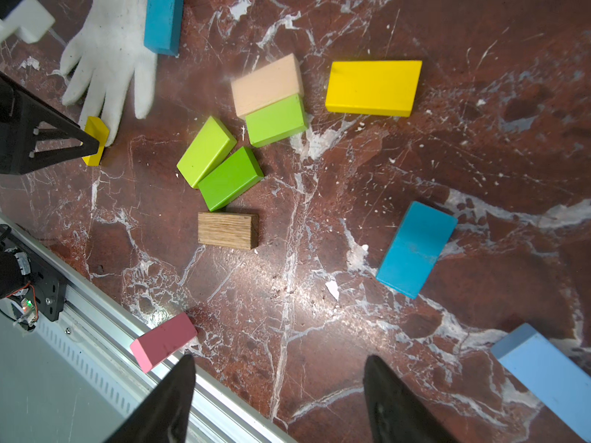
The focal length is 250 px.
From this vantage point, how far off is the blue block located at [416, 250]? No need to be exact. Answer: About 18 cm.
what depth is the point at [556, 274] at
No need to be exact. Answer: About 17 cm.
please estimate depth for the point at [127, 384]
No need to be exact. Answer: About 31 cm.
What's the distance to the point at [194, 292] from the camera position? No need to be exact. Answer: About 27 cm.
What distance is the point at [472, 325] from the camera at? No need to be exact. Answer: About 19 cm.
